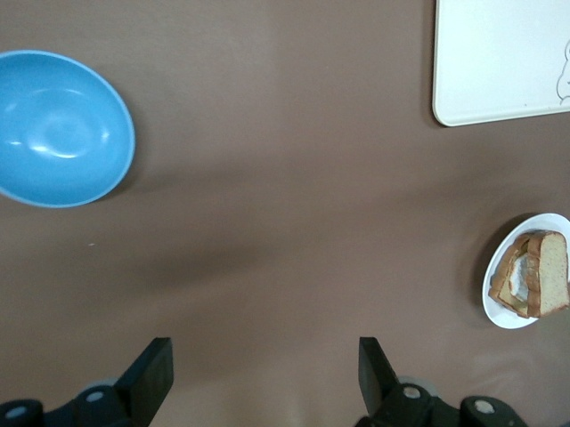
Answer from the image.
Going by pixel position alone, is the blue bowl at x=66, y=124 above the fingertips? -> Yes.
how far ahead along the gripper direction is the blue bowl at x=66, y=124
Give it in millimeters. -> About 184 mm.
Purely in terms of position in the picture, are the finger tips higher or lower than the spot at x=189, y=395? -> Higher.
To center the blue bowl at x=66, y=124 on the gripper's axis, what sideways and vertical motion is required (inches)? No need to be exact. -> Left: 8 in, up: 5 in.
